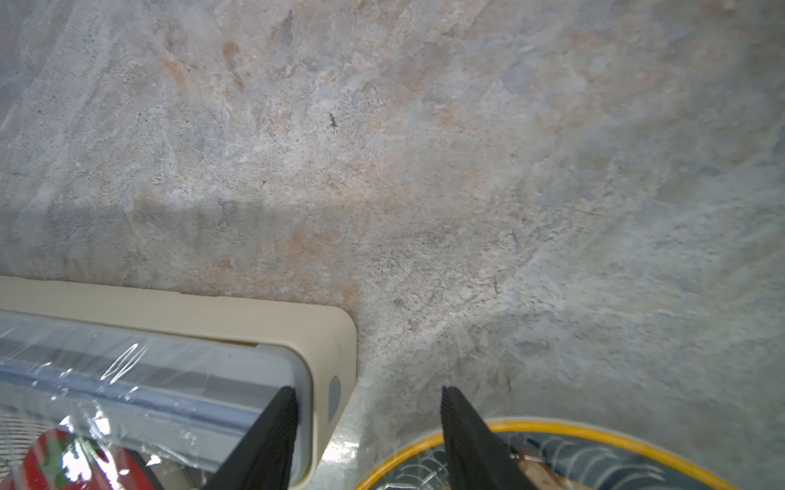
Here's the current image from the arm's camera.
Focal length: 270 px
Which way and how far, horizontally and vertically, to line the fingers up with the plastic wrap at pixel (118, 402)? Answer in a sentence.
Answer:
The offset is 10.7 centimetres left and 1.8 centimetres down.
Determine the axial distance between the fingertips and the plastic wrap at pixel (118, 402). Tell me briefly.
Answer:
1.1 centimetres.
